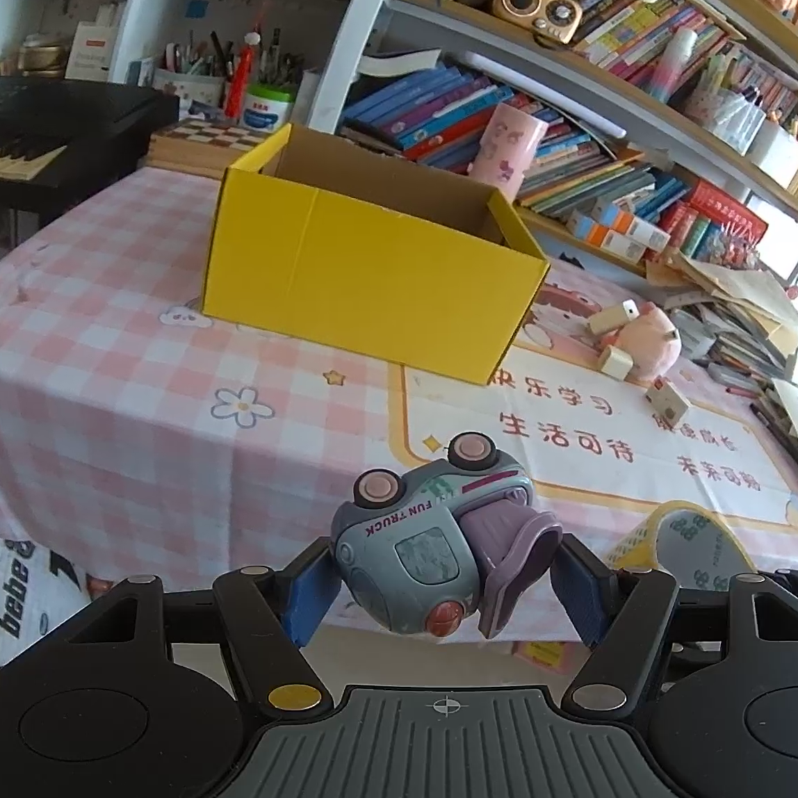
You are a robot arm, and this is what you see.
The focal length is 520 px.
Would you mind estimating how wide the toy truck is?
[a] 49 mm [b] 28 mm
a
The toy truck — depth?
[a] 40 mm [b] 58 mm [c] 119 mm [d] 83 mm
c
